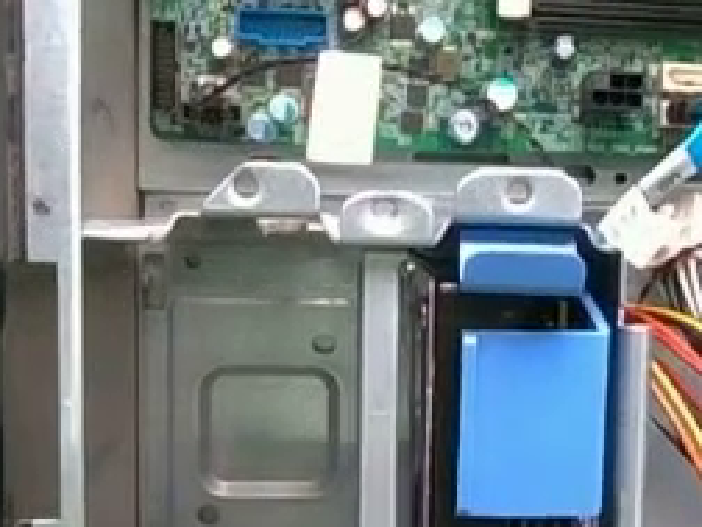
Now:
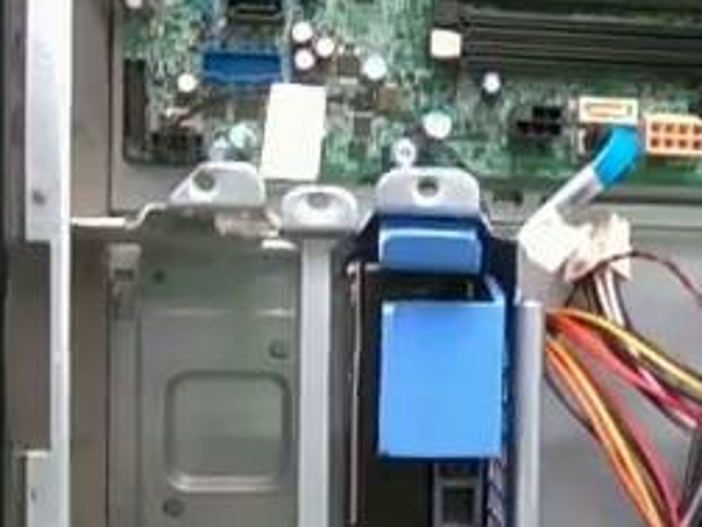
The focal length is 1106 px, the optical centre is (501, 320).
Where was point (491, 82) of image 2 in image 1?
[564, 46]
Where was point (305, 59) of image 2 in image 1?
[354, 20]
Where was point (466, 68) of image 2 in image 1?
[535, 29]
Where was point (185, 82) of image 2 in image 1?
[219, 46]
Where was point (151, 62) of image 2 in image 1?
[182, 24]
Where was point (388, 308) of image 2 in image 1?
[469, 337]
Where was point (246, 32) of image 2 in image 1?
out of view
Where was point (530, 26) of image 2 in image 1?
out of view
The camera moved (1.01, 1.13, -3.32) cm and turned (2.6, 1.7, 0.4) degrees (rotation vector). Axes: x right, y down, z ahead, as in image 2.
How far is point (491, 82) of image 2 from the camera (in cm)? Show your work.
Match in image 1: (564, 46)
Lens distortion: small
With the camera's turn undone = (564, 46) rotated by (-2.6, -1.7, -0.4) degrees = (529, 99)
Shift in x = 529 − 491 = 38 px
Pixels from centre = 529 − 501 = 28 px
Depth = (focal length × move right − pixels from centre × move ahead) ÷ shift = (1106 × 1.01 − 28 × (-3.32)) ÷ 38 = (1117.06 − (-92.96)) ÷ 38 = 1210.02 ÷ 38 = 31.8 cm
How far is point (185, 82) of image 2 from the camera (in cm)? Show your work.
Match in image 1: (219, 46)
Lens distortion: small
With the camera's turn undone = (219, 46) rotated by (-2.6, -1.7, -0.4) degrees = (185, 99)
Shift in y = 99 − 82 = 17 px
Pixels from centre = 99 − 320 = -221 px
Depth = (focal length × move down − pixels from centre × move ahead) ÷ shift = (1106 × 1.13 − (-221) × (-3.32)) ÷ 17 = (1249.78 − 733.72) ÷ 17 = 516.06 ÷ 17 = 30.4 cm
